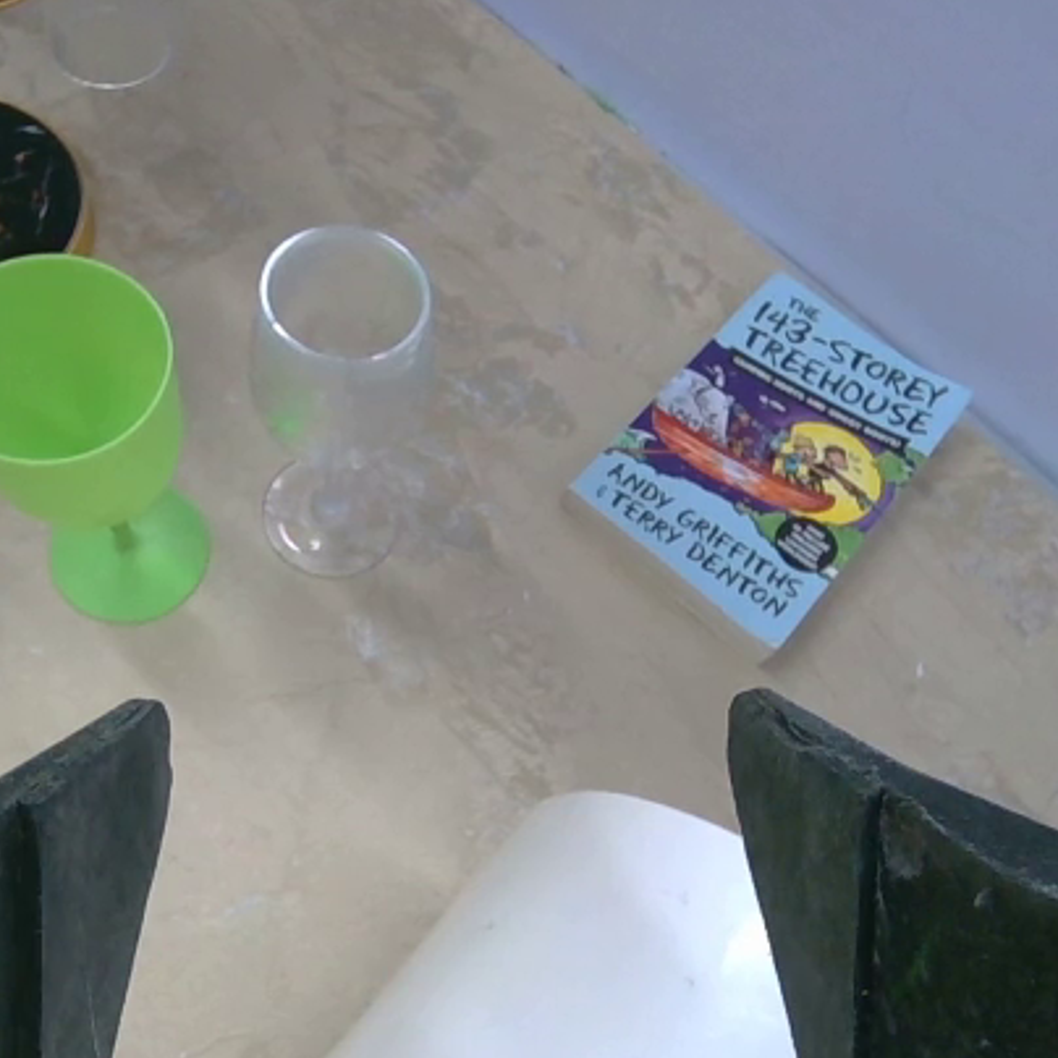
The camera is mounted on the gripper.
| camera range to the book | 53.8 cm |
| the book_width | 12.8 cm |
